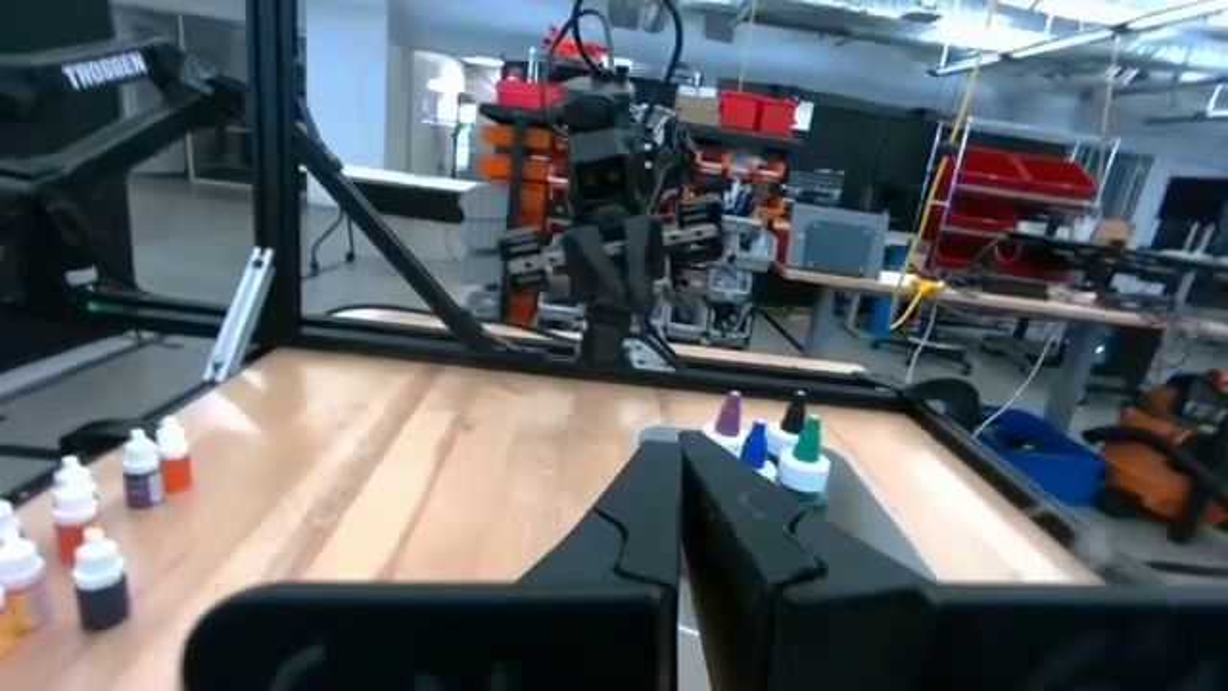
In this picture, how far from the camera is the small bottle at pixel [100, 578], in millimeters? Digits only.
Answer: 287
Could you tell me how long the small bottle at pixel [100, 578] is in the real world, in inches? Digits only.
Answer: 1.9
